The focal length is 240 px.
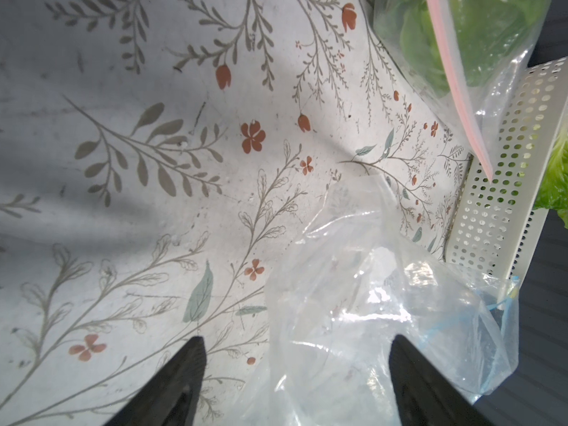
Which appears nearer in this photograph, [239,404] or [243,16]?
[243,16]

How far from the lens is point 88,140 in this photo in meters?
0.098

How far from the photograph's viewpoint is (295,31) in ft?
0.453

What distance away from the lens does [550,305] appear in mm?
567

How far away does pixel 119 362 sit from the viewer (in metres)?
0.124

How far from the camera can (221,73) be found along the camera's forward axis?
12.0 cm

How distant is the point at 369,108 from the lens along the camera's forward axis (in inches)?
7.54

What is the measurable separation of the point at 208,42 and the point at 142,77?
1.35 inches

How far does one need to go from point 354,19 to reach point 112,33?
0.145 m

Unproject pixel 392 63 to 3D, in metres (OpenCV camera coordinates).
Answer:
(0.092, -0.118, 0.196)

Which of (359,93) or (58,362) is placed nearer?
(58,362)

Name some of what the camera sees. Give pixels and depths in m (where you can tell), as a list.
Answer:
- floral tablecloth [139,147]: 0.108 m
- crumpled clear zip-top bag [380,313]
- white perforated basket [502,176]: 0.310 m
- pink-sealed bag [471,44]: 0.130 m

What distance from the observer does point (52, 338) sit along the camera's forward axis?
10.6 centimetres

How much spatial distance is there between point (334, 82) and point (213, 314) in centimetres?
16.4

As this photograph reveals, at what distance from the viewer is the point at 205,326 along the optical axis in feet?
0.486

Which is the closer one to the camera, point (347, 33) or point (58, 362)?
point (58, 362)

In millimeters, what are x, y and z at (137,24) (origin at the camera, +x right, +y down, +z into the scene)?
(-58, -70, 98)

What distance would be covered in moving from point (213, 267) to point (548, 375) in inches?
34.43
